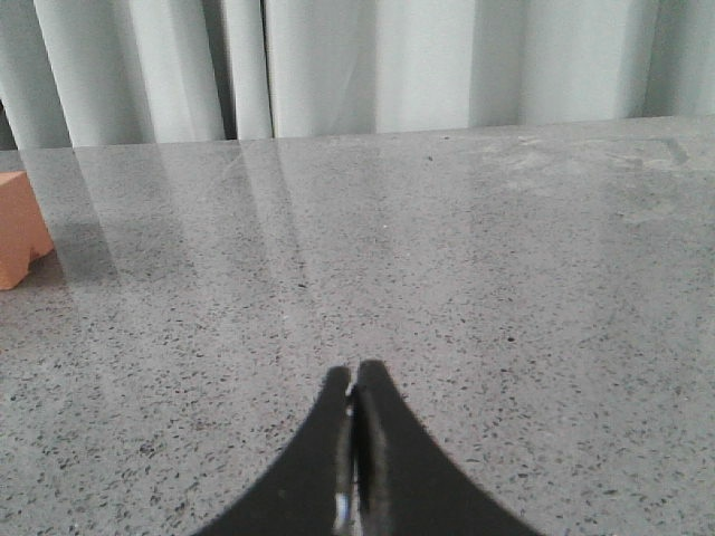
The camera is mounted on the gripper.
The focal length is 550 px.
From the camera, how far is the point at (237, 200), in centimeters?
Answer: 47
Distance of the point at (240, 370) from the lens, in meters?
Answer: 0.26
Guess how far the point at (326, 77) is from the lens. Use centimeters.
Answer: 63
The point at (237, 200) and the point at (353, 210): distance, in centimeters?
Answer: 11
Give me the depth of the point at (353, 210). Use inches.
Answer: 17
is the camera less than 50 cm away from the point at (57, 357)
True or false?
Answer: true
